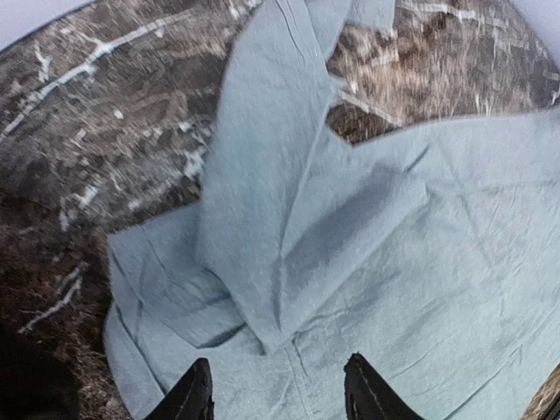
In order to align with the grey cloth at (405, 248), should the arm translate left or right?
right
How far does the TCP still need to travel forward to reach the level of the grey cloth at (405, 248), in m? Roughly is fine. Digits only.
0.14
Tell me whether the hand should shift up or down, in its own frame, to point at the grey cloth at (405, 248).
down
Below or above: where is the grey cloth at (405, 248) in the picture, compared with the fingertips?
above
